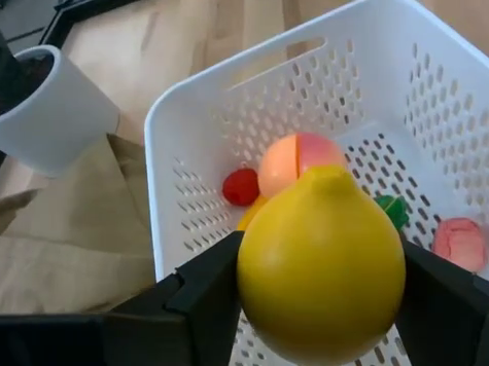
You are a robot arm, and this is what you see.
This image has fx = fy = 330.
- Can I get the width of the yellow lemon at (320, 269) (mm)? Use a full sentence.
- The yellow lemon at (320, 269) is roughly 42 millimetres across.
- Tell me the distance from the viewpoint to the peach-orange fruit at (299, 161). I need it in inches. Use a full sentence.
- The z-distance from the camera to the peach-orange fruit at (299, 161) is 7.7 inches.
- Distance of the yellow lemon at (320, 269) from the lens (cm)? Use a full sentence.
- From the lens, the yellow lemon at (320, 269) is about 7.2 centimetres away.
